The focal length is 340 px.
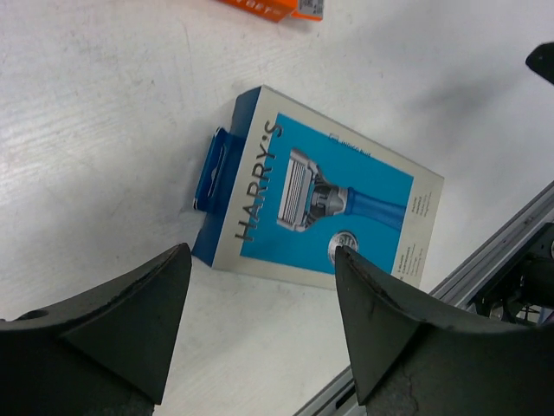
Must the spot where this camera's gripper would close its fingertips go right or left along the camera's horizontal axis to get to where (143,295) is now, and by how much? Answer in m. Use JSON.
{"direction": "left", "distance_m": 0.033}

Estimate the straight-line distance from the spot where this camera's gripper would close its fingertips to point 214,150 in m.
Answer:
0.075

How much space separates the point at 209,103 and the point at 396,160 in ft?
0.478

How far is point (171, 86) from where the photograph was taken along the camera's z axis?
20.8cm

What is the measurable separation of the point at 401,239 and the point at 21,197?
25.3 cm

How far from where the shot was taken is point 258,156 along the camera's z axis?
0.663 ft

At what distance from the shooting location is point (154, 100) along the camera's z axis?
8.01 inches

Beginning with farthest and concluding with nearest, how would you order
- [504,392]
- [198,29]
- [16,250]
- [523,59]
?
[523,59] → [198,29] → [16,250] → [504,392]

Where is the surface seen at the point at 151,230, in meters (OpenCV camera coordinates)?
(-0.076, 0.011, 0.209)

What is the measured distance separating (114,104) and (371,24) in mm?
218

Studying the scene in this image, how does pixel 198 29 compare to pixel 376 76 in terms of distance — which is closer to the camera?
pixel 198 29

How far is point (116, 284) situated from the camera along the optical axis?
0.097 metres

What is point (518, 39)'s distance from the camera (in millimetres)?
399

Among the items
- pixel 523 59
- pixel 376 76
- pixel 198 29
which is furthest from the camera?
pixel 523 59

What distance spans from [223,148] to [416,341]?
0.162m

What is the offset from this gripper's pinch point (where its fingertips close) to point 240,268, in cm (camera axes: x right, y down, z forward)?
(-1.6, 1.6, 5.3)

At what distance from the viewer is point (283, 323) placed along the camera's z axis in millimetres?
263

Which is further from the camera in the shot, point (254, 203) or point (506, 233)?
point (506, 233)

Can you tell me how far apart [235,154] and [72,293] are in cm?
12.1

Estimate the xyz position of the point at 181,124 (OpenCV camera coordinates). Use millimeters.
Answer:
(-59, -55, 213)

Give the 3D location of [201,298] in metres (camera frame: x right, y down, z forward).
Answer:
(-0.050, 0.058, 0.228)

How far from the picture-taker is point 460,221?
369 mm

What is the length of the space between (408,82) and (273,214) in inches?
7.85

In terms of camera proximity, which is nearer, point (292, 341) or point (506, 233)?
point (292, 341)

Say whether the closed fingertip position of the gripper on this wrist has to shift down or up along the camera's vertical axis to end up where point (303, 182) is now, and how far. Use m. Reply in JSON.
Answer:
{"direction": "up", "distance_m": 0.036}

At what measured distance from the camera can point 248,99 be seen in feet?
0.694

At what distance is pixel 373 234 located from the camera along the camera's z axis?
0.255 metres
